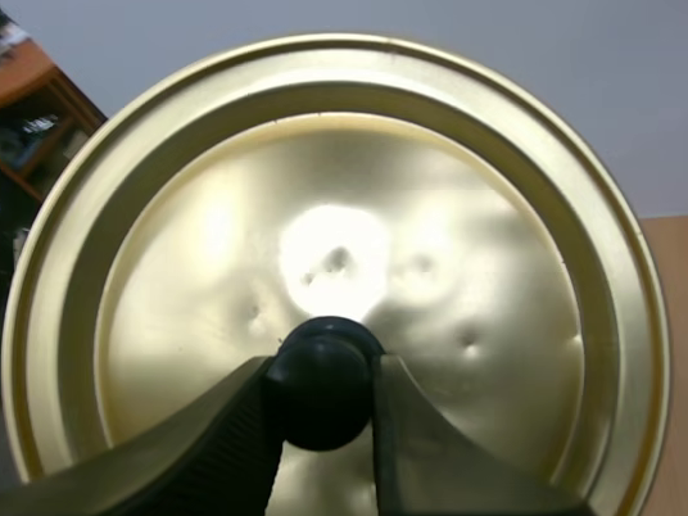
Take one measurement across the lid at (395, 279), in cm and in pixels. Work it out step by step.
Actual size ≈ 18.7 cm
Edge pixels: (29, 239), (663, 309)
Apparent size = √((663 - 29)² + (309 - 239)²) = 638 px
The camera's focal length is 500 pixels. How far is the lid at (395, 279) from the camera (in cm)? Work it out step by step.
Depth = focal length × actual size / apparent size = 500 × 18.7 / 638 = 14.7 cm
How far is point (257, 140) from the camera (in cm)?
16.3
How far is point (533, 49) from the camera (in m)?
0.36
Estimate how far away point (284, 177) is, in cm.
16.1
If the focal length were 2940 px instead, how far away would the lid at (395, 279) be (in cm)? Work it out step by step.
Depth = focal length × actual size / apparent size = 2940 × 18.7 / 638 = 86.2 cm
